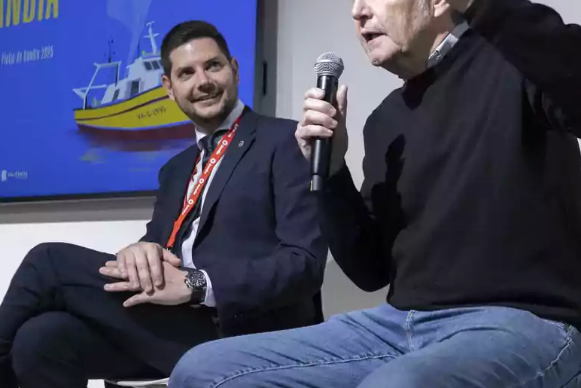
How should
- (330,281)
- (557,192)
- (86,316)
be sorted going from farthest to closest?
(330,281), (86,316), (557,192)

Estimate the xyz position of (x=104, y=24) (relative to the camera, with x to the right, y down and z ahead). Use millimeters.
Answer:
(-631, -573, 2604)

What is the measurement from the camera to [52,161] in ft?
8.63

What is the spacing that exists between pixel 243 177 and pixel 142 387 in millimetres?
487

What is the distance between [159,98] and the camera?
8.01 ft

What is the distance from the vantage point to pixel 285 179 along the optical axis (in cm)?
168

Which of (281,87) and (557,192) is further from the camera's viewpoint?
(281,87)

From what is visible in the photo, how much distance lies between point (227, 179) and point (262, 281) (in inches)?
12.0

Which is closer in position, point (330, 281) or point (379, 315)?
point (379, 315)

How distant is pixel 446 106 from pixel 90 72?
1.66m

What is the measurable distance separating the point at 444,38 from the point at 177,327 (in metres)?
0.76

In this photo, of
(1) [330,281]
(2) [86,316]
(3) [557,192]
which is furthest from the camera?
(1) [330,281]

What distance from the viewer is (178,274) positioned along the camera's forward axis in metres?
1.54

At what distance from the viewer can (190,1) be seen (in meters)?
2.44

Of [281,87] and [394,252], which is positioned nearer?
[394,252]

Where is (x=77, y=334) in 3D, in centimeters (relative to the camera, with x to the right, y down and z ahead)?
(-42, 27, 153)

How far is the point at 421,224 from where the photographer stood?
4.06 ft

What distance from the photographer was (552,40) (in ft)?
3.13

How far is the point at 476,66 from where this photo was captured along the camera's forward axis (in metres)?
1.24

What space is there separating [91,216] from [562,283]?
1.85 metres

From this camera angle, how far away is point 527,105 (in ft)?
3.77

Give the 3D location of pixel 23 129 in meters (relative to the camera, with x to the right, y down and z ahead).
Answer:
(-0.94, -0.23, 2.71)

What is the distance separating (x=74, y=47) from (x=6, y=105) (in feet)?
1.16
